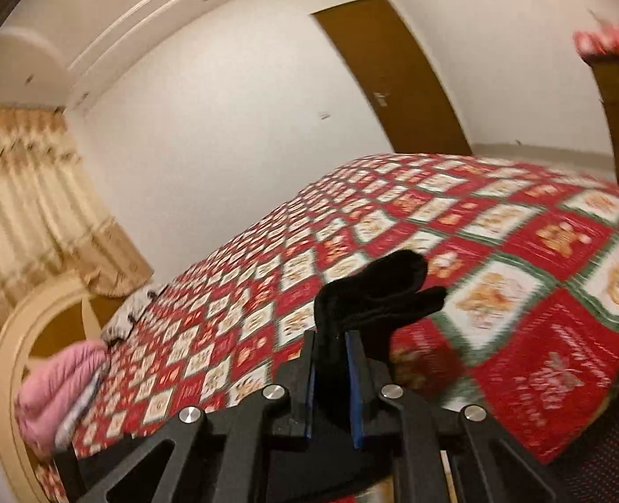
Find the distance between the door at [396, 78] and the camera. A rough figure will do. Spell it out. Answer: two hundred nineteen centimetres
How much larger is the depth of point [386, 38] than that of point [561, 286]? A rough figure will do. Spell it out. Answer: one hundred ninety centimetres
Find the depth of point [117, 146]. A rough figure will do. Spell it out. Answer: two hundred fourteen centimetres
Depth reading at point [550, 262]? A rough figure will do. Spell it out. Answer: fifteen centimetres
